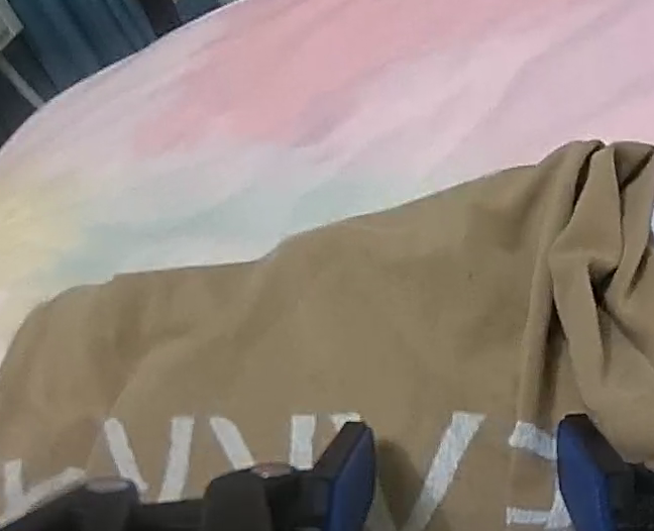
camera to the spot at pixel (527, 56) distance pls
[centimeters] Approx. 33.1 cm
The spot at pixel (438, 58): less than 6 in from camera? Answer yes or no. No
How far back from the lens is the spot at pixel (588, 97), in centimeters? Approx. 28.6 cm
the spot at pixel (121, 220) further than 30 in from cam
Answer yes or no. No
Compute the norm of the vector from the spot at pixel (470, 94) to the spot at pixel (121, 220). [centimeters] Approx. 20.9 cm
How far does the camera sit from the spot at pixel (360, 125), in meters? Approx. 0.359 m
